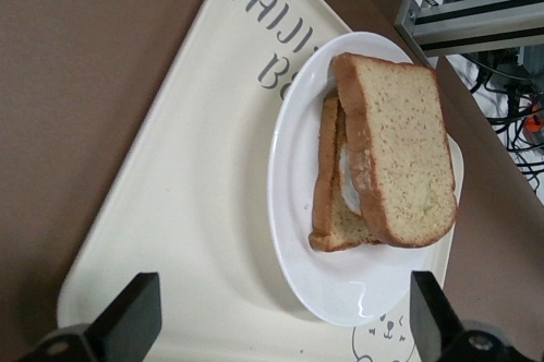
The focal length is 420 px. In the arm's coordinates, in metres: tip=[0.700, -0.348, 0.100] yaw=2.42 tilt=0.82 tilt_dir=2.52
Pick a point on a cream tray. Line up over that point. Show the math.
Cream tray: at (178, 215)
Where the gripper would land: (159, 232)
Error right in the image ≈ 0.011 m
Error up in the image ≈ 0.007 m
Image right, in the arm's axes = (cos(yaw), sin(yaw)) = (cos(2.42), sin(2.42)) = (-0.751, 0.661)
Image up, in the arm's axes = (-sin(yaw), cos(yaw)) = (-0.661, -0.751)
Move = error right · image right + error up · image up = 0.011 · (-0.751, 0.661) + 0.007 · (-0.661, -0.751) = (-0.013, 0.002) m
Goal = tip + move = (0.700, -0.348) + (-0.013, 0.002) = (0.687, -0.346) m
Distance to move = √((-0.013)² + 0.002²) = 0.013 m
Lined up to begin with (within 0.02 m)? 0.013 < 0.02, so yes
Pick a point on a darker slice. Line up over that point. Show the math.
Darker slice: at (328, 181)
Where the gripper would land: (159, 232)
Error right in the image ≈ 0.130 m
Error up in the image ≈ 0.012 m
Image right, in the arm's axes = (cos(yaw), sin(yaw)) = (cos(2.42), sin(2.42)) = (-0.751, 0.661)
Image up, in the arm's axes = (-sin(yaw), cos(yaw)) = (-0.661, -0.751)
Move = error right · image right + error up · image up = 0.130 · (-0.751, 0.661) + 0.012 · (-0.661, -0.751) = (-0.106, 0.077) m
Goal = tip + move = (0.700, -0.348) + (-0.106, 0.077) = (0.594, -0.271) m
Distance to move = √((-0.106)² + 0.077²) = 0.131 m
Lined up to begin with (within 0.02 m)? 0.131 ≥ 0.02, so no
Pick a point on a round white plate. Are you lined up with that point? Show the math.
Round white plate: at (322, 274)
Where the gripper would land: (159, 232)
Error right in the image ≈ 0.136 m
Error up in the image ≈ -0.063 m
Image right, in the arm's axes = (cos(yaw), sin(yaw)) = (cos(2.42), sin(2.42)) = (-0.751, 0.661)
Image up, in the arm's axes = (-sin(yaw), cos(yaw)) = (-0.661, -0.751)
Move = error right · image right + error up · image up = 0.136 · (-0.751, 0.661) + (-0.063) · (-0.661, -0.751) = (-0.060, 0.137) m
Goal = tip + move = (0.700, -0.348) + (-0.060, 0.137) = (0.640, -0.211) m
Distance to move = √((-0.060)² + 0.137²) = 0.150 m
Lined up (within 0.02 m)? 0.150 ≥ 0.02, so no
